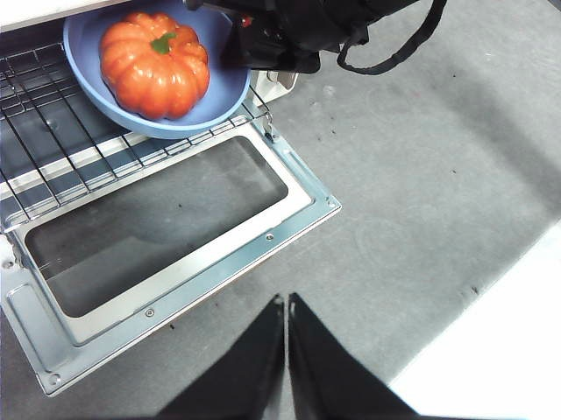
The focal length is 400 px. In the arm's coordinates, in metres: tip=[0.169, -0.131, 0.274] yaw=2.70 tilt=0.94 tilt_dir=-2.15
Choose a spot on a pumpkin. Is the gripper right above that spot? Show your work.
Pumpkin: pixel (153, 64)
Going straight down, the gripper lands at: (234, 406)
Gap right in the picture ≈ -0.084 m
Gap up in the picture ≈ 0.216 m
Picture right, in the arm's axes = (cos(yaw), sin(yaw)) = (cos(2.70), sin(2.70)) = (-0.904, 0.427)
Picture up, in the arm's axes = (-sin(yaw), cos(yaw)) = (-0.427, -0.904)
Move = gap right × picture right + gap up × picture up = -0.084 × (-0.904, 0.427) + 0.216 × (-0.427, -0.904) = (-0.016, -0.231) m
New position = tip + move = (0.169, -0.131) + (-0.016, -0.231) = (0.153, -0.362) m
Length of the move = √((-0.016)² + (-0.231)²) = 0.232 m
Lined up (within 0.02 m)? 0.232 ≥ 0.02, so no
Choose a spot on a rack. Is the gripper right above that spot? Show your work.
Rack: pixel (53, 132)
Going straight down, the gripper lands at: (234, 406)
Gap right in the picture ≈ -0.189 m
Gap up in the picture ≈ 0.226 m
Picture right, in the arm's axes = (cos(yaw), sin(yaw)) = (cos(2.70), sin(2.70)) = (-0.904, 0.427)
Picture up, in the arm's axes = (-sin(yaw), cos(yaw)) = (-0.427, -0.904)
Move = gap right × picture right + gap up × picture up = -0.189 × (-0.904, 0.427) + 0.226 × (-0.427, -0.904) = (0.074, -0.285) m
New position = tip + move = (0.169, -0.131) + (0.074, -0.285) = (0.243, -0.416) m
Length of the move = √(0.074² + (-0.285)²) = 0.294 m
Lined up (within 0.02 m)? 0.294 ≥ 0.02, so no
